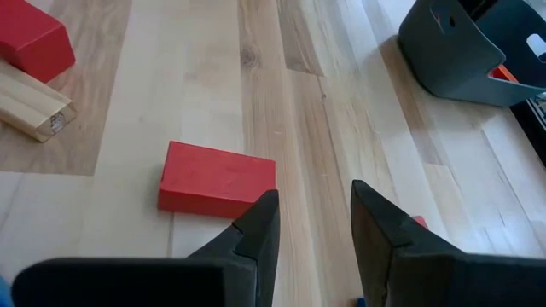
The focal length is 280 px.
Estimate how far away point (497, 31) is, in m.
0.402
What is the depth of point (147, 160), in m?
0.165
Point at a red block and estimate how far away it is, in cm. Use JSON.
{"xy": [215, 180], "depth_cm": 14.5}
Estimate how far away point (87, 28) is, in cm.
19.2
